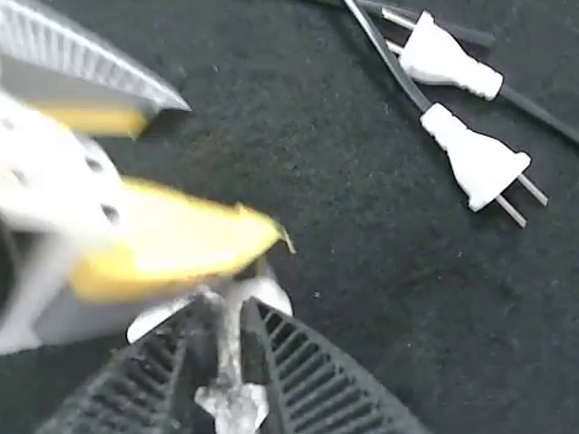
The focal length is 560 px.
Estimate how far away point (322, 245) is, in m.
0.196
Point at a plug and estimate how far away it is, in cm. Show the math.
Pixel: (487, 168)
Edges: (465, 192), (496, 139)
Span in pixels = √((496 − 465)² + (192 − 139)²) = 61 px
Real span ≈ 2.1 cm
Depth = focal length × real span / span in pixels = 560 × 2.1 / 61 = 19.3 cm
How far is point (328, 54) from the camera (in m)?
0.216
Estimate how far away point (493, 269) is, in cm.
19.9
